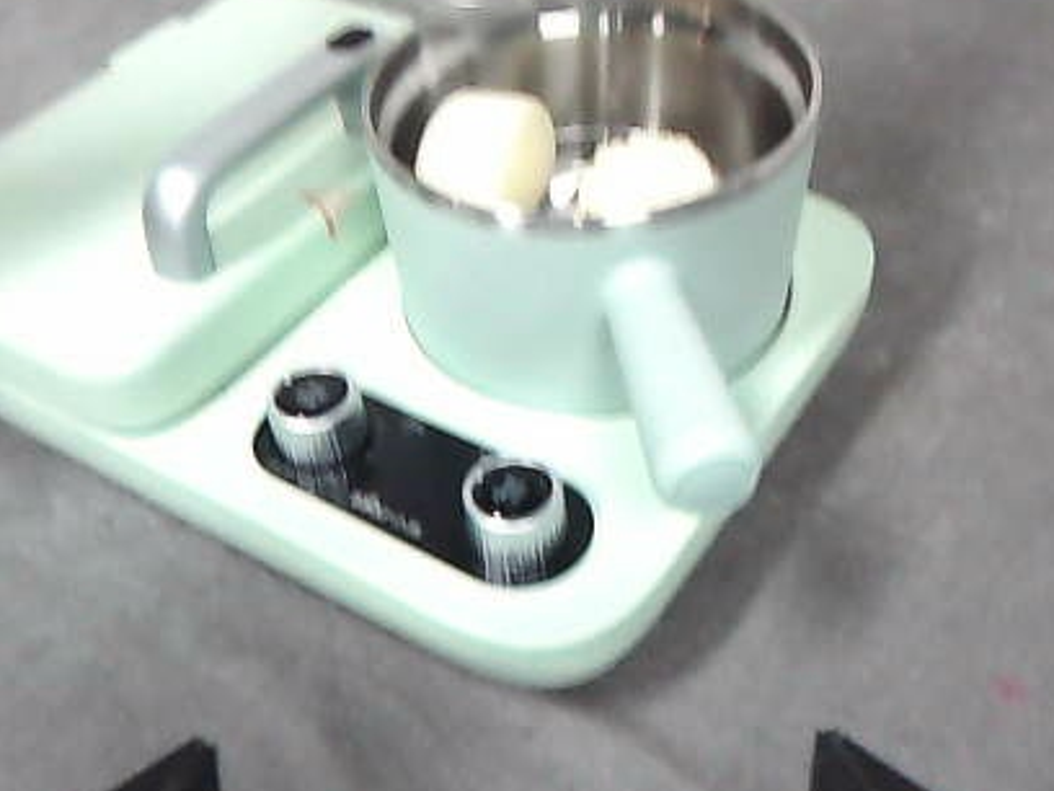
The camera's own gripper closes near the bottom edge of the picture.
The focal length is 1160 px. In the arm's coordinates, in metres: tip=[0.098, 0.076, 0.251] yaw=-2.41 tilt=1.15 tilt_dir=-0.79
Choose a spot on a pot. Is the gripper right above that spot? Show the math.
Pot: at (598, 239)
Spot straight below the gripper: below the picture
Gap right in the picture ~ 0.014 m
Gap up in the picture ~ 0.240 m
Picture right, in the arm's axes = (cos(yaw), sin(yaw)) = (cos(-2.41), sin(-2.41)) = (-0.744, -0.668)
Picture up, in the arm's axes = (-sin(yaw), cos(yaw)) = (0.668, -0.744)
Move = gap right * picture right + gap up * picture up = 0.014 * (-0.744, -0.668) + 0.240 * (0.668, -0.744) = (0.150, -0.188) m
New position = tip + move = (0.098, 0.076) + (0.150, -0.188) = (0.248, -0.112) m
Length of the move = sqrt(0.150**2 + (-0.188)**2) = 0.241 m
Lined up (within 0.02 m)? 0.241 >= 0.02, so no
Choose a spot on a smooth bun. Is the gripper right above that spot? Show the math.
Smooth bun: at (486, 148)
Spot straight below the gripper: below the picture
Gap right in the picture ~ -0.022 m
Gap up in the picture ~ 0.315 m
Picture right, in the arm's axes = (cos(yaw), sin(yaw)) = (cos(-2.41), sin(-2.41)) = (-0.744, -0.668)
Picture up, in the arm's axes = (-sin(yaw), cos(yaw)) = (0.668, -0.744)
Move = gap right * picture right + gap up * picture up = -0.022 * (-0.744, -0.668) + 0.315 * (0.668, -0.744) = (0.227, -0.220) m
New position = tip + move = (0.098, 0.076) + (0.227, -0.220) = (0.325, -0.144) m
Length of the move = sqrt(0.227**2 + (-0.220)**2) = 0.316 m
Lined up (within 0.02 m)? 0.316 >= 0.02, so no
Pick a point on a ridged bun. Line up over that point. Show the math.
Ridged bun: at (639, 174)
Spot straight below the gripper: below the picture
Gap right in the picture ~ 0.031 m
Gap up in the picture ~ 0.299 m
Picture right, in the arm's axes = (cos(yaw), sin(yaw)) = (cos(-2.41), sin(-2.41)) = (-0.744, -0.668)
Picture up, in the arm's axes = (-sin(yaw), cos(yaw)) = (0.668, -0.744)
Move = gap right * picture right + gap up * picture up = 0.031 * (-0.744, -0.668) + 0.299 * (0.668, -0.744) = (0.177, -0.243) m
New position = tip + move = (0.098, 0.076) + (0.177, -0.243) = (0.275, -0.167) m
Length of the move = sqrt(0.177**2 + (-0.243)**2) = 0.301 m
Lined up before the move (within 0.02 m)? 0.301 >= 0.02, so no
